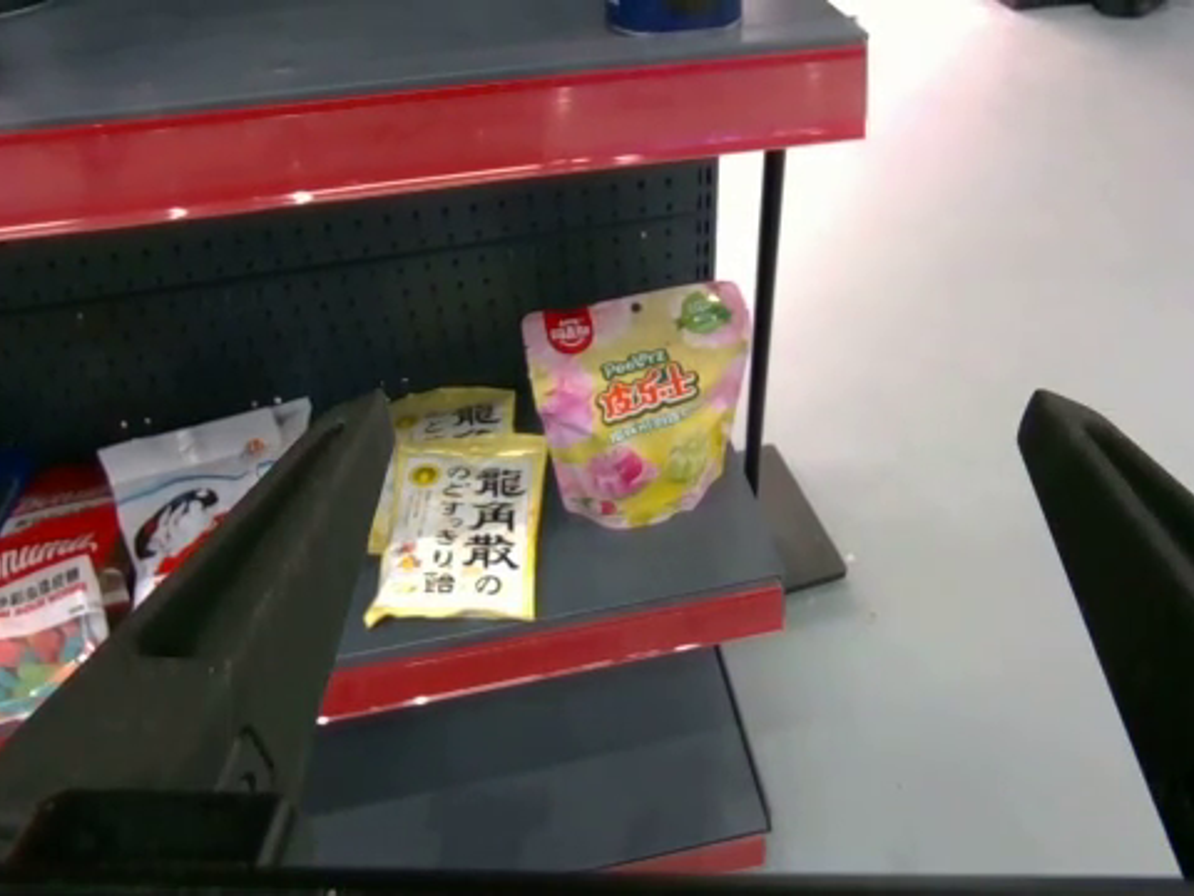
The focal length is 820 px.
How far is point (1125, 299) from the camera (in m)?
1.773
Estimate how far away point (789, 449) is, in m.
1.470
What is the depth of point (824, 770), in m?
1.077
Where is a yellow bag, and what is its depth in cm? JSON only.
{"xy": [456, 508], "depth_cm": 69.3}
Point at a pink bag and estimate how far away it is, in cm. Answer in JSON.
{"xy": [640, 396], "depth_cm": 63.1}
